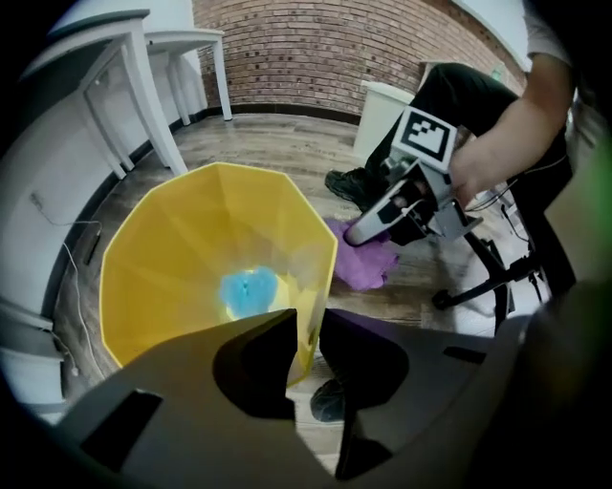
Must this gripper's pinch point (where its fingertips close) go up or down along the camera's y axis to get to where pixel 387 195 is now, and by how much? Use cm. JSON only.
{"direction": "up", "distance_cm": 10.5}

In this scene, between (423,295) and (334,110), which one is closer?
(423,295)

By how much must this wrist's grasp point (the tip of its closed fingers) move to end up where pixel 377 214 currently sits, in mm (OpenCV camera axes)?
(75, -84, 46)

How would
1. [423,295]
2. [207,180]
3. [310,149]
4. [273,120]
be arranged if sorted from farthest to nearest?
1. [273,120]
2. [310,149]
3. [423,295]
4. [207,180]

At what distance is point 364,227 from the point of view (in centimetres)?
16.8

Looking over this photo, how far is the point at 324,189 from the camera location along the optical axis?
0.57 metres

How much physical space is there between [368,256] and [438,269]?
0.51 metres

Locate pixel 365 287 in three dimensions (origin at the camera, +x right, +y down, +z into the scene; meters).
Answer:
(0.075, 0.058, 0.167)

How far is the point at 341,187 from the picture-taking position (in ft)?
1.75

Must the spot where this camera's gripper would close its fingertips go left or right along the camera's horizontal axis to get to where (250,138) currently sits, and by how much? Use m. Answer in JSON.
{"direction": "left", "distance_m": 0.360}

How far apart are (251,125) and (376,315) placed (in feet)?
4.44

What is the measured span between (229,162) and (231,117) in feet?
2.69

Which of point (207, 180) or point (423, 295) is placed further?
point (423, 295)

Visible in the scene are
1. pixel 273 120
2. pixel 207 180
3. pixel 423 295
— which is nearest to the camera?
pixel 207 180

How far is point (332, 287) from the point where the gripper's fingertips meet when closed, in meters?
0.29

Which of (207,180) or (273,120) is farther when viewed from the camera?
(273,120)

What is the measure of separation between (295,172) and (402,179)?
0.55 meters

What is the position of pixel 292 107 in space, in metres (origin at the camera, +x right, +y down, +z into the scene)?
(-0.121, -1.200, 1.014)

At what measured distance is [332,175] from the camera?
21.76 inches

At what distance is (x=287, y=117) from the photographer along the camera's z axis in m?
1.01

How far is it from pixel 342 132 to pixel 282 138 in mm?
492

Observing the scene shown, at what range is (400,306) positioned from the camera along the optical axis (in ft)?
1.20

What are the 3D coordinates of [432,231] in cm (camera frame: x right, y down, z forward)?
(16.4, -1.2, 15.1)

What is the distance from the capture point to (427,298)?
37.8cm

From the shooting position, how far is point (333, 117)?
1.05 m

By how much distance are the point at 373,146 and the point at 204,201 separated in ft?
2.89

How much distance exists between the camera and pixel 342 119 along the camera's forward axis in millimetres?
1049
